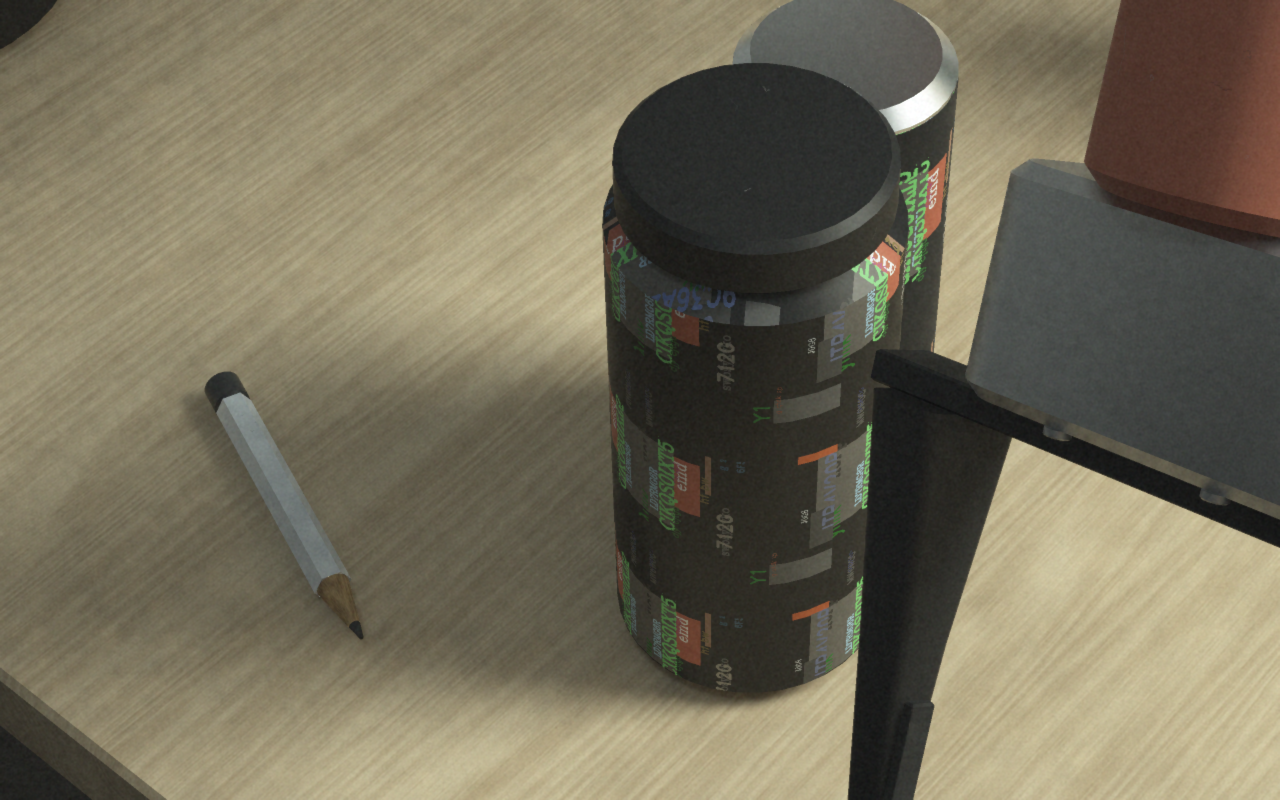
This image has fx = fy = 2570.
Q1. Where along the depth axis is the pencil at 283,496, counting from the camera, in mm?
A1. ~675mm

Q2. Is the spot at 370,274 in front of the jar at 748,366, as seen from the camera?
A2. no

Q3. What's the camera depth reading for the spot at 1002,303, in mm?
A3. ~435mm

